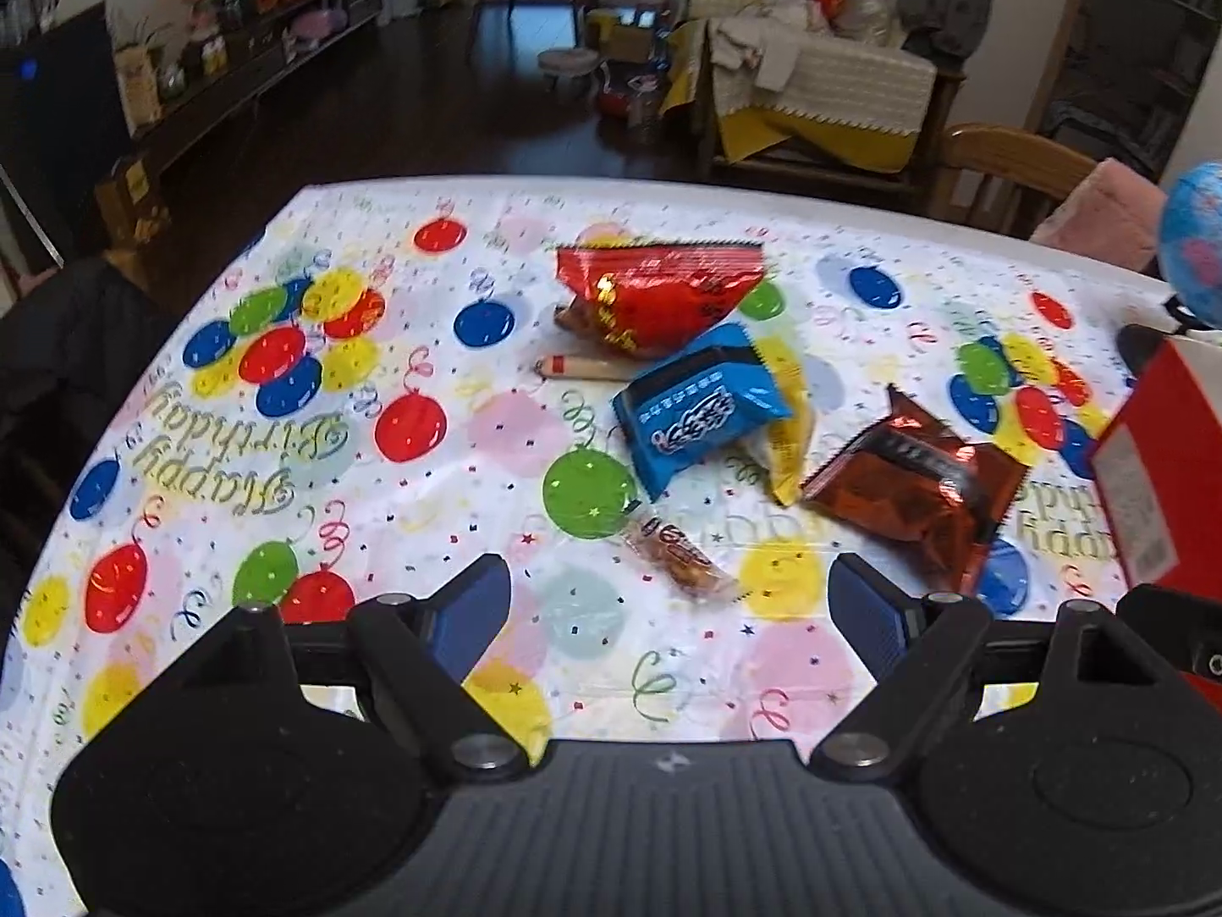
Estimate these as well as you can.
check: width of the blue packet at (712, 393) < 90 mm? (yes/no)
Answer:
Yes.
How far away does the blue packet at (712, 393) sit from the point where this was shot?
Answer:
289 mm.
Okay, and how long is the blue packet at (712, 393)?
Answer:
75 mm.
